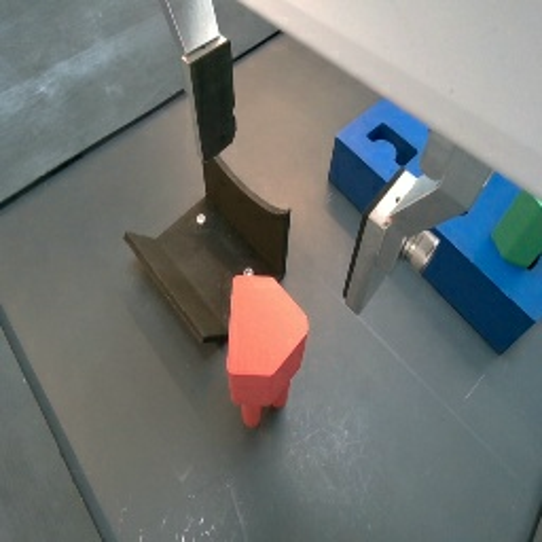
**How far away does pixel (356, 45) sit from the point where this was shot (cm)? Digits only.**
7.4

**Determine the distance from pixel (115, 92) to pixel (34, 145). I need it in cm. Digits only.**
10.8

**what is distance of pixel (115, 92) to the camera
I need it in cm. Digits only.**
42.8

